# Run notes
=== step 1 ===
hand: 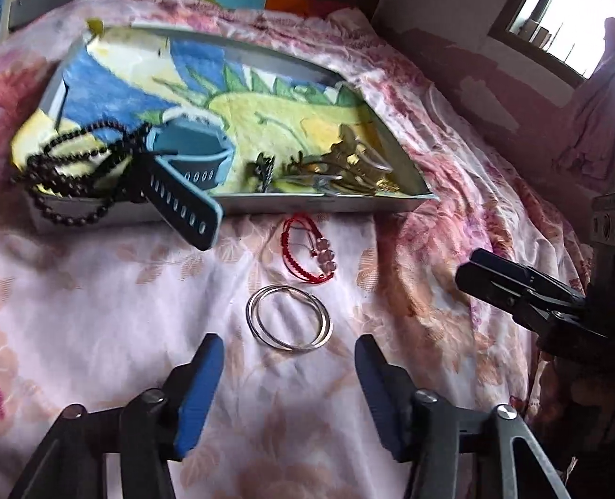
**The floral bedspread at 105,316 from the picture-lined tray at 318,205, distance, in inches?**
approx. 6.1 inches

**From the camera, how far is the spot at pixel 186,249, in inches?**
approx. 5.8 inches

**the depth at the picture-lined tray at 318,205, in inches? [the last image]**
approx. 8.1 inches

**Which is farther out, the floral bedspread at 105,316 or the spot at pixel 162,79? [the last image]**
the spot at pixel 162,79

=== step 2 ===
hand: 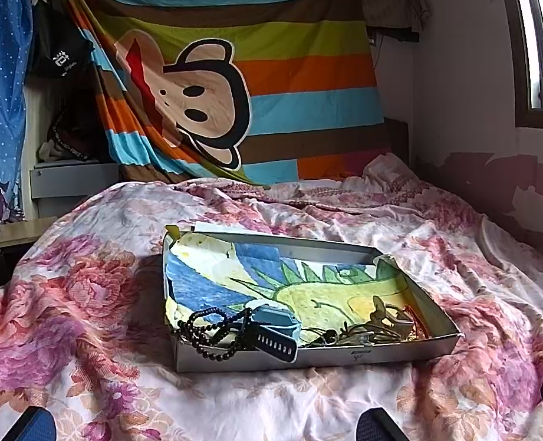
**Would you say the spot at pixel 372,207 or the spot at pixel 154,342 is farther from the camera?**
the spot at pixel 372,207

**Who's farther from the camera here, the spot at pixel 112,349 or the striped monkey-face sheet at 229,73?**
the striped monkey-face sheet at 229,73

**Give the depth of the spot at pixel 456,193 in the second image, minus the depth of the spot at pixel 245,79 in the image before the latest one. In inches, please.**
54.2 inches

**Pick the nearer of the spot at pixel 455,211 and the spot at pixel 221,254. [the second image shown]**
the spot at pixel 221,254

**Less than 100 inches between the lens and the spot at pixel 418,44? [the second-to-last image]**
yes

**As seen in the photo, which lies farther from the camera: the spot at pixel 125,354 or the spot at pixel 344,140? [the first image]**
the spot at pixel 344,140

